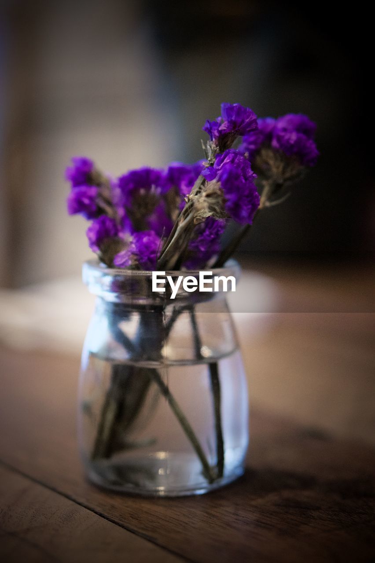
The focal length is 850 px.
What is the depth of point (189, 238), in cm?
29.0
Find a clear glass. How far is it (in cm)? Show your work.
Location: (161, 387)
Edges: (144, 272), (176, 495)
Size in the image = √((176 − 144)² + (495 − 272)²) = 225 px
Real size ≈ 8.1 cm
Depth = focal length × real size / size in the image = 850 × 8.1 / 225 = 30.6 cm
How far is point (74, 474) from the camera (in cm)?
32.6
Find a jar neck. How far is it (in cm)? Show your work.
Location: (160, 290)
Edges: (86, 284), (232, 286)
Size in the image = √((232 − 86)² + (286 − 284)²) = 146 px
Real size ≈ 5.1 cm
Depth = focal length × real size / size in the image = 850 × 5.1 / 146 = 29.7 cm
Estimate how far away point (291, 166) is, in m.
0.303
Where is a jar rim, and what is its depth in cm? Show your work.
Location: (142, 283)
Edges: (84, 283), (237, 278)
Size in the image = √((237 − 84)² + (283 − 278)²) = 153 px
Real size ≈ 5.4 cm
Depth = focal length × real size / size in the image = 850 × 5.4 / 153 = 30.0 cm
